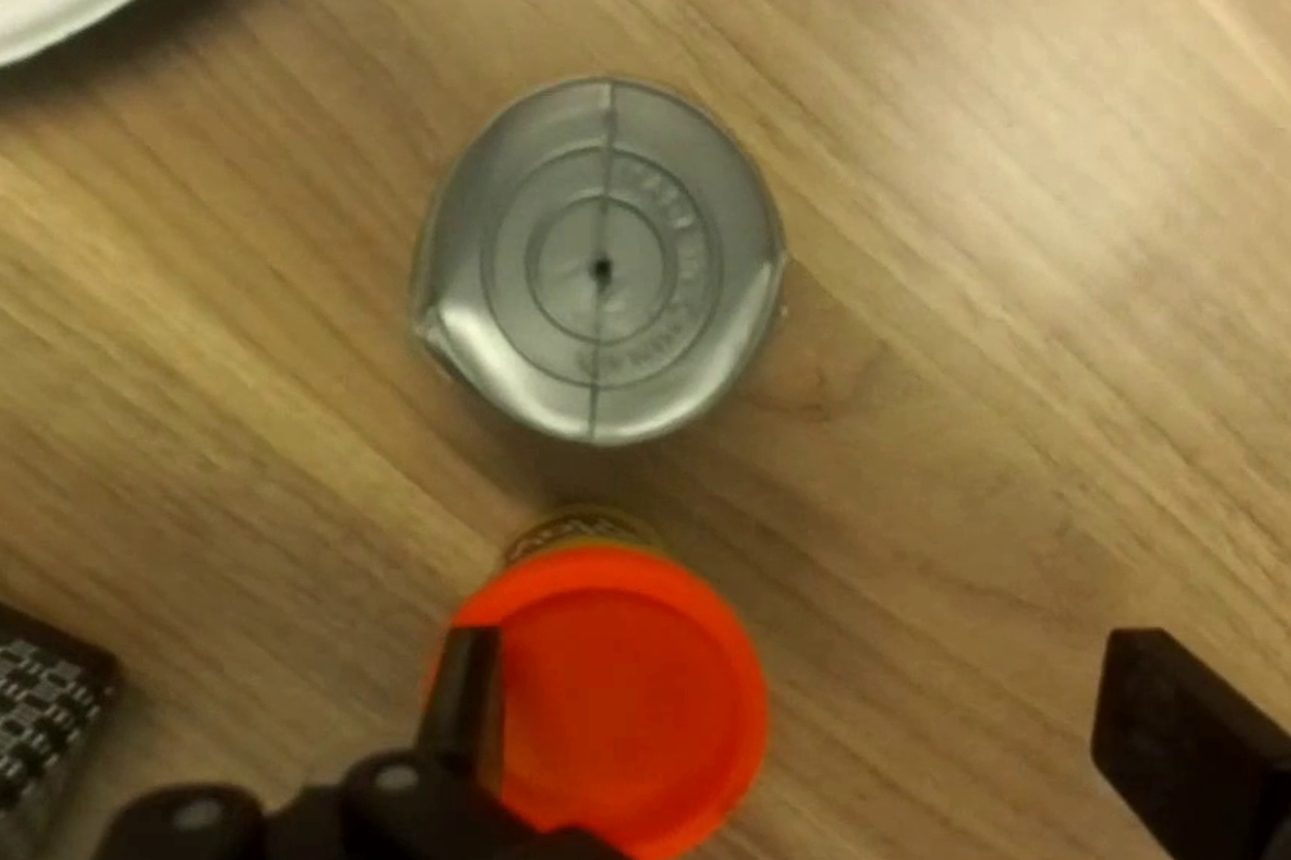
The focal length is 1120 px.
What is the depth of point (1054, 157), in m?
0.197
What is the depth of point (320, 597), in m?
0.215
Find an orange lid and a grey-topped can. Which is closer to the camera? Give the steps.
Orange lid: at (632, 682), depth ~ 16.4 cm
Grey-topped can: at (599, 264), depth ~ 13.8 cm
Comparison: 13.8 < 16.4
Closer to the camera: grey-topped can
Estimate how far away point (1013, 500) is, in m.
0.214
